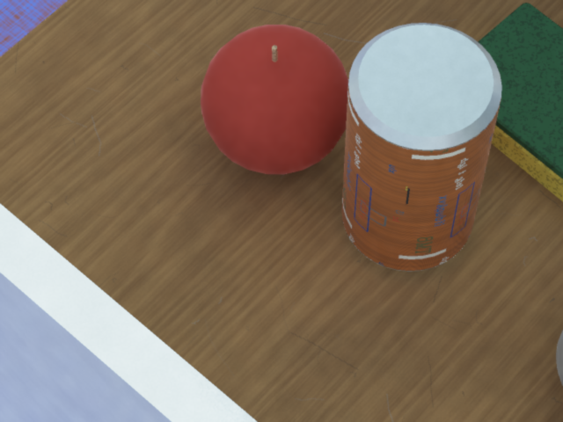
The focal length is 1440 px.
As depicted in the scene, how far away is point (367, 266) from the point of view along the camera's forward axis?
709 millimetres

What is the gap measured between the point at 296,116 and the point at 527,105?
0.125 meters

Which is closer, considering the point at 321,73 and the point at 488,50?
the point at 321,73

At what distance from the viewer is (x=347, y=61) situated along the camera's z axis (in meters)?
0.768

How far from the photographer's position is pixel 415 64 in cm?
61.9

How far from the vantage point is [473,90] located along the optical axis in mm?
612

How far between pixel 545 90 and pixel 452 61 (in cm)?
12.4

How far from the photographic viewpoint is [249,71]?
2.245ft

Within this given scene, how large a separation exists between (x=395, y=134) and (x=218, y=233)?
14.6 cm

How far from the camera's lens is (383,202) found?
651 mm

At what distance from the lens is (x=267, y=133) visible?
2.242 ft

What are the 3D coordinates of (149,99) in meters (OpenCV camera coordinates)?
(-0.070, -0.059, 0.758)

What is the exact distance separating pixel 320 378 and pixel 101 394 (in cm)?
14.9

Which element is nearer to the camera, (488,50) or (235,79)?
(235,79)

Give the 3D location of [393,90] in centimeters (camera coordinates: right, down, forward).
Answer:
(4.8, -5.2, 61.3)

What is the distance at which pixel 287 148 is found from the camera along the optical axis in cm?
68.9

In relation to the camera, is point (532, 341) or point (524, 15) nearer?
point (532, 341)
